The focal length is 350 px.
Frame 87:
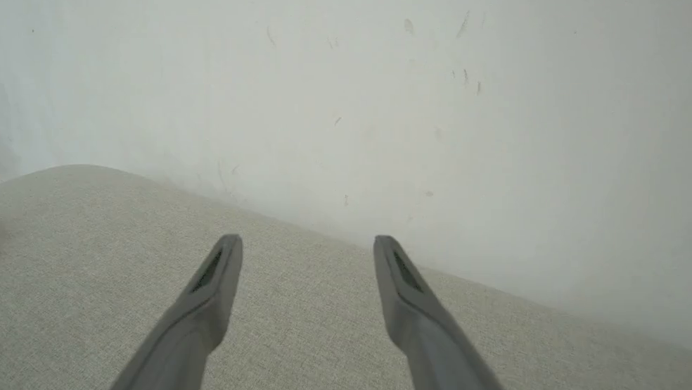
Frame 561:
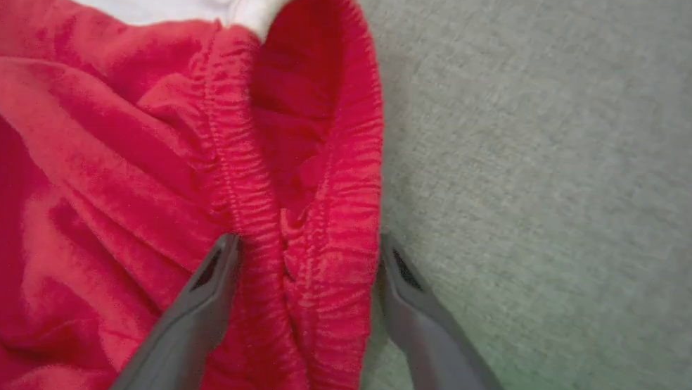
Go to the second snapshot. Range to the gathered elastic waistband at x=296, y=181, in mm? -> Approximately 103 millimeters.
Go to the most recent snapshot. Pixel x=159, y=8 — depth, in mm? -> It's 114 millimeters away.
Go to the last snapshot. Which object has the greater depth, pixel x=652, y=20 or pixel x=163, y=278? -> Pixel x=652, y=20 is farther.
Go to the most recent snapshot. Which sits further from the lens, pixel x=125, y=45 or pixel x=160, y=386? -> That would be pixel x=125, y=45.
